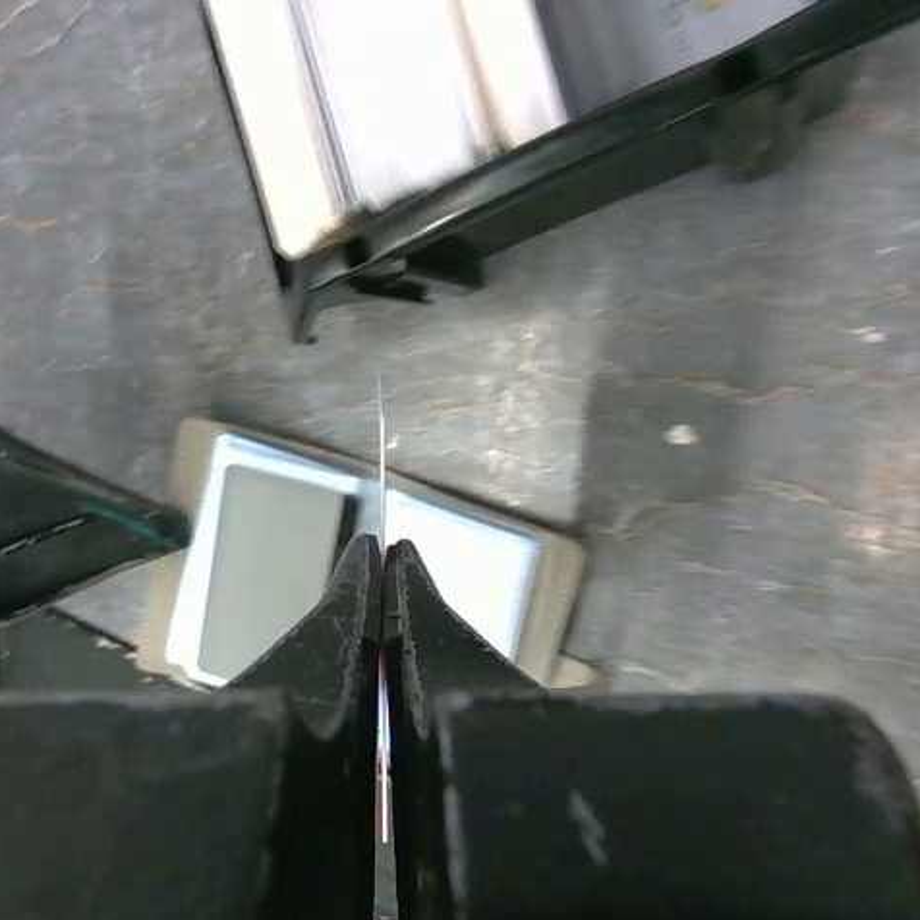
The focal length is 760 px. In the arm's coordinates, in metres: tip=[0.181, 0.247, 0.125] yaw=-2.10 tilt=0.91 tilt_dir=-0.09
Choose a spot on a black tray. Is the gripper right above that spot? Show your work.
Black tray: at (733, 111)
Going straight down, the gripper lands at: (550, 490)
Error right in the picture ≈ 0.059 m
Error up in the picture ≈ 0.089 m
Picture right, in the arm's axes = (cos(yaw), sin(yaw)) = (cos(-2.10), sin(-2.10)) = (-0.505, -0.863)
Picture up, in the arm's axes = (-sin(yaw), cos(yaw)) = (0.863, -0.505)
Move = error right * picture right + error up * picture up = 0.059 * (-0.505, -0.863) + 0.089 * (0.863, -0.505) = (0.047, -0.096) m
New position = tip + move = (0.181, 0.247) + (0.047, -0.096) = (0.228, 0.151) m
Distance to move = sqrt(0.047^2 + (-0.096)^2) = 0.107 m
Lined up (within 0.02 m)? 0.107 >= 0.02, so no
